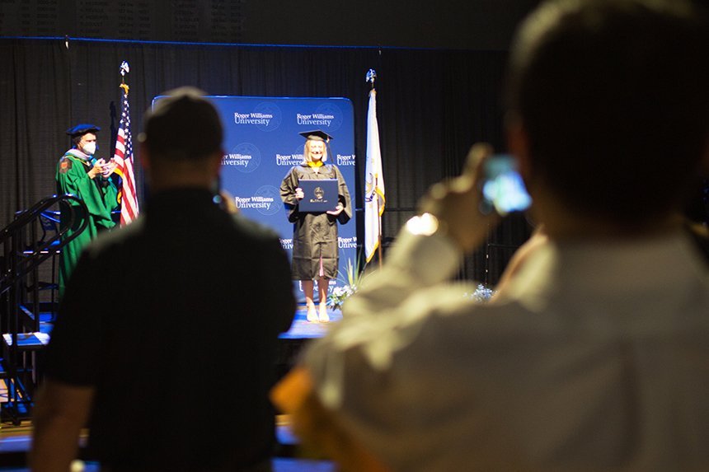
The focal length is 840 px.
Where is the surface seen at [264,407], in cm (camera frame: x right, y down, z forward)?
(-15, 28, 138)

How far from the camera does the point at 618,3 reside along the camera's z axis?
536 millimetres

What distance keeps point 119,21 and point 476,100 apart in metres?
4.42

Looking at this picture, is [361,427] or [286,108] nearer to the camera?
[361,427]

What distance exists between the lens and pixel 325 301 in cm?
776

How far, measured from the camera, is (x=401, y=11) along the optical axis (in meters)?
10.4

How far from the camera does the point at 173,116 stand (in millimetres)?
1367

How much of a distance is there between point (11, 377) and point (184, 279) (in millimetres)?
4342

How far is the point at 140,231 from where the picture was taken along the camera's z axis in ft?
4.38

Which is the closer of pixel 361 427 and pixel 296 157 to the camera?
pixel 361 427

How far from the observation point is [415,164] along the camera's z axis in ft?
34.8

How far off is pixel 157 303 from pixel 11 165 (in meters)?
8.67

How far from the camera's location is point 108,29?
9352mm

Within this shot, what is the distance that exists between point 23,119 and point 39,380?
468 centimetres

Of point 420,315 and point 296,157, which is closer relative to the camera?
point 420,315

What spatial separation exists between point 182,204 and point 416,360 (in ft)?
2.89

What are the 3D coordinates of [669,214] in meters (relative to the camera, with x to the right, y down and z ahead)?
(0.21, -0.01, 0.57)

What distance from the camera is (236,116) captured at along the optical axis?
940 centimetres

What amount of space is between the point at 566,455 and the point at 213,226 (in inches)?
36.6

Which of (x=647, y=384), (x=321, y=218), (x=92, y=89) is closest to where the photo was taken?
(x=647, y=384)

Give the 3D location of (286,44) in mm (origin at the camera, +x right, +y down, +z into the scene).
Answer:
(-808, -2272, 9969)

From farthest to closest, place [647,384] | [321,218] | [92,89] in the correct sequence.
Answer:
1. [92,89]
2. [321,218]
3. [647,384]

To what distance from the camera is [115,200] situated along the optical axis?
8.26 metres
